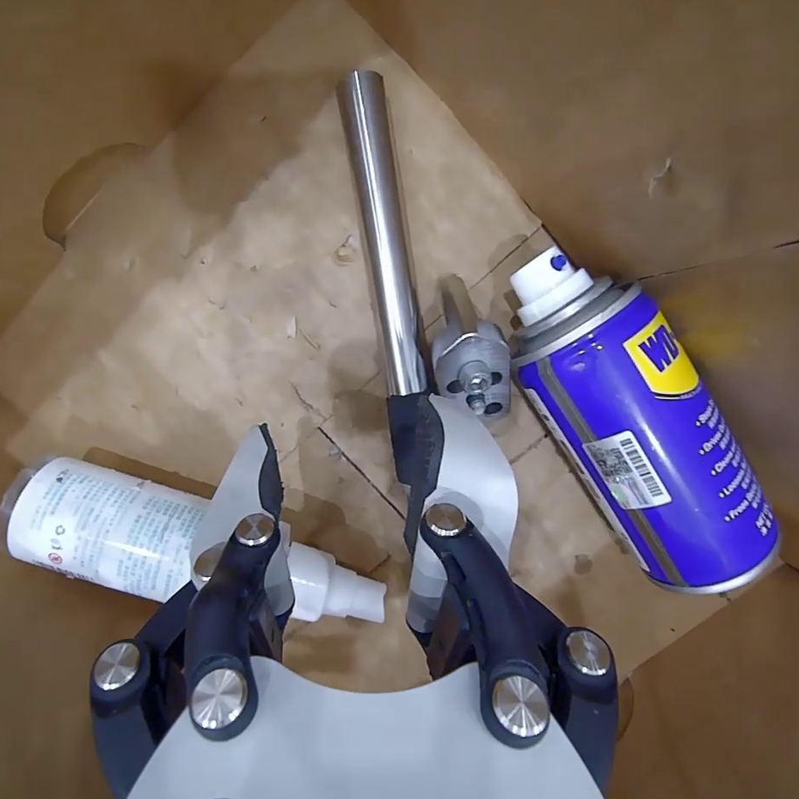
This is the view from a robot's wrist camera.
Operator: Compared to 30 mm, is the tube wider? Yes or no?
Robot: No.
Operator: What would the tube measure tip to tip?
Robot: Approximately 105 mm.
